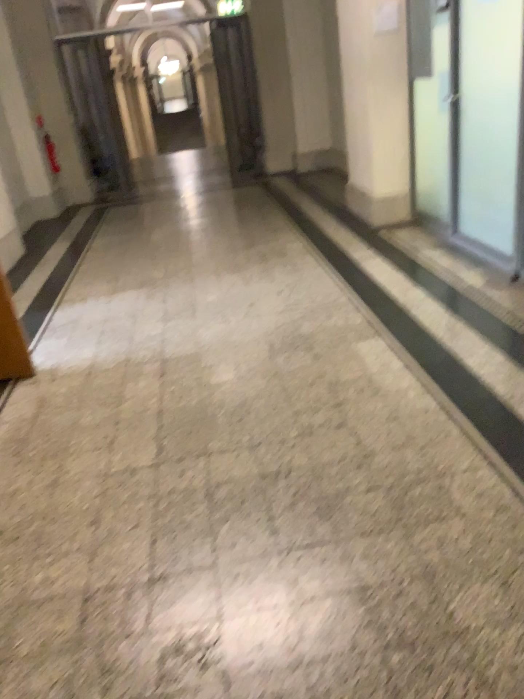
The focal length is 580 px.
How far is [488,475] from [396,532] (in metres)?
0.45

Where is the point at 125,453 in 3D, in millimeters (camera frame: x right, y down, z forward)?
(-583, 449, 2475)

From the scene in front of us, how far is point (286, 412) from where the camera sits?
2.62 metres

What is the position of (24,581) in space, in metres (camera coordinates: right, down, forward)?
(-0.77, 0.75, 1.88)

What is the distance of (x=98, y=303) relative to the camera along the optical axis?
14.0ft

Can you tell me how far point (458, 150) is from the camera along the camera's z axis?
405cm

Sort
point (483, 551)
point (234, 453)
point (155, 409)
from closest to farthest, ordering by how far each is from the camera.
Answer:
point (483, 551) < point (234, 453) < point (155, 409)

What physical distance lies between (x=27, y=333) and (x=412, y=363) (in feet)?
8.42

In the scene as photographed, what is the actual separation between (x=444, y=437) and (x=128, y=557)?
1.27m

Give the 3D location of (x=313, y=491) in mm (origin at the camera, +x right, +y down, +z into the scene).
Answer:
(183, 518, 2100)

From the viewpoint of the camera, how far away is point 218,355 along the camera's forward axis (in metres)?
3.25

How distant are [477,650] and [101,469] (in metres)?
1.53

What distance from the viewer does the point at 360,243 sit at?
16.1 feet

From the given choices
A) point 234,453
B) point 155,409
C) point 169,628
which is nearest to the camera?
point 169,628

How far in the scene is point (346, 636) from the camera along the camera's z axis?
155 cm

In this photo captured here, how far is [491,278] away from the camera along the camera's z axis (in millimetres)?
3699

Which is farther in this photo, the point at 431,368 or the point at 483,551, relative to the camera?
the point at 431,368

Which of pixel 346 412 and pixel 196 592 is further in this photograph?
pixel 346 412

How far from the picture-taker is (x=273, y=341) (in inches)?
131

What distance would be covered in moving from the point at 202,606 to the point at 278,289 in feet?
8.77

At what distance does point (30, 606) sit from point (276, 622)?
766 millimetres

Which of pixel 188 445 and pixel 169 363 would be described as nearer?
pixel 188 445

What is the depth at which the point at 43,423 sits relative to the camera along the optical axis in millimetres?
2795
